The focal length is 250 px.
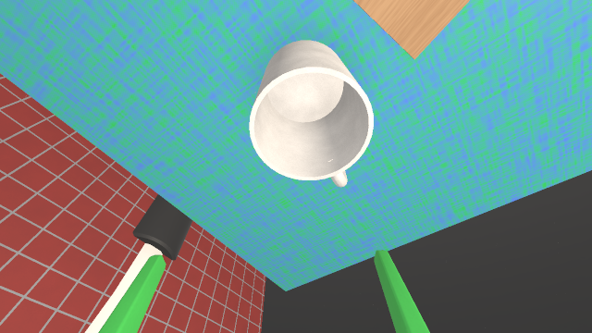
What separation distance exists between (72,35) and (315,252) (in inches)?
14.20

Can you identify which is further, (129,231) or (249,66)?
(129,231)

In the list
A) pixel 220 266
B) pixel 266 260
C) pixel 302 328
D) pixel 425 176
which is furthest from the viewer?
pixel 302 328

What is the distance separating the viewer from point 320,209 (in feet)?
1.07

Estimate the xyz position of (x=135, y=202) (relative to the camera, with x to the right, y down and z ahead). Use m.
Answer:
(-0.217, 0.048, 0.343)

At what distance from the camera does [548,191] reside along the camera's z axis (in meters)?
1.17

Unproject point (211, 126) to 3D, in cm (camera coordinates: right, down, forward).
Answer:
(-8.7, -4.1, 26.0)

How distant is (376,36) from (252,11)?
4.12 inches

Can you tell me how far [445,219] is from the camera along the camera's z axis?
1.117ft

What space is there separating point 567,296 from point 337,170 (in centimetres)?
248.7

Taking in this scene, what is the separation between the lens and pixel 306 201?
0.32 metres

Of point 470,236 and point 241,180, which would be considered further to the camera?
point 470,236

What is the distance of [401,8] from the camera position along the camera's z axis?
0.665 feet

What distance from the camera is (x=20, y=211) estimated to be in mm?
239

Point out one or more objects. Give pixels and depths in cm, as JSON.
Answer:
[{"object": "mug", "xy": [310, 115], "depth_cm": 25.0}]

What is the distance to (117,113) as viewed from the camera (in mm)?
251

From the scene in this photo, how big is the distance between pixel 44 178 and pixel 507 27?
0.46 m

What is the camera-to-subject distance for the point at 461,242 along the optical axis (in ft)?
4.48
